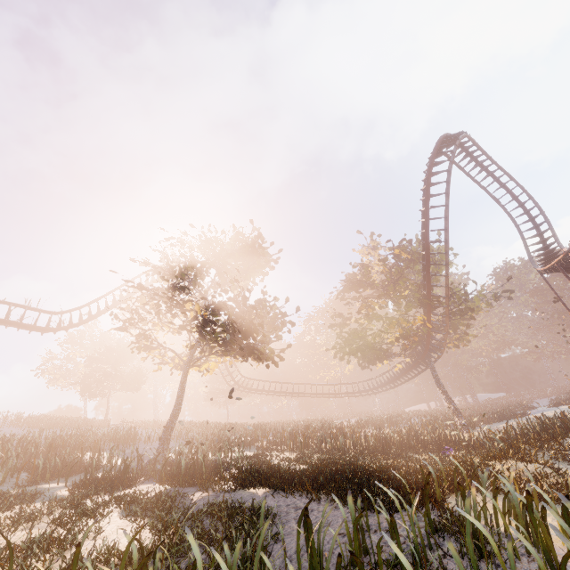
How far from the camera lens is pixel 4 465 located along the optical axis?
1536cm

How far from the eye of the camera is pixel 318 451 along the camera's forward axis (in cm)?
1888

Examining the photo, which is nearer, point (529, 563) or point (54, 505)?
point (529, 563)

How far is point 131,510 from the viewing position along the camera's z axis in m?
8.29

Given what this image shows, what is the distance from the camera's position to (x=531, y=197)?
86.2ft

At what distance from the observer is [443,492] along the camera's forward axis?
8062 mm

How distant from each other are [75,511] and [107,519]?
0.94 m

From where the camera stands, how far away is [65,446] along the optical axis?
712 inches

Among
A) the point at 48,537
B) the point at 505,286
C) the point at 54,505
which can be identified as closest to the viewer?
the point at 48,537

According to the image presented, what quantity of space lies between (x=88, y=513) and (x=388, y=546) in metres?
8.23

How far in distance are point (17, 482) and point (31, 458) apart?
15.7ft

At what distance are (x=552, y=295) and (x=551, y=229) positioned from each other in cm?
5155

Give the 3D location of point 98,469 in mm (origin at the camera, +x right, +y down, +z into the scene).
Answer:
(-9652, 9559, 14742)

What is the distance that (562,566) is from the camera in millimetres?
2625

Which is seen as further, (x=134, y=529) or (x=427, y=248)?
(x=427, y=248)

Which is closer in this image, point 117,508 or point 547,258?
point 117,508

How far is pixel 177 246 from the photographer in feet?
64.7

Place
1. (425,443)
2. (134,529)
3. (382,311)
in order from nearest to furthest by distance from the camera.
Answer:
(134,529), (425,443), (382,311)

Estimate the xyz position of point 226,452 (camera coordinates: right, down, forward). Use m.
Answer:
(-3.41, 9.80, 16.64)

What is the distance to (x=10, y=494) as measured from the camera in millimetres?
10562

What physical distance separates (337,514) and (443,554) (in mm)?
3029

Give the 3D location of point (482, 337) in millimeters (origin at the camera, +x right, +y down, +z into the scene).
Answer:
(48194, 12946, 69625)

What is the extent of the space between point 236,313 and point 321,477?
922 centimetres
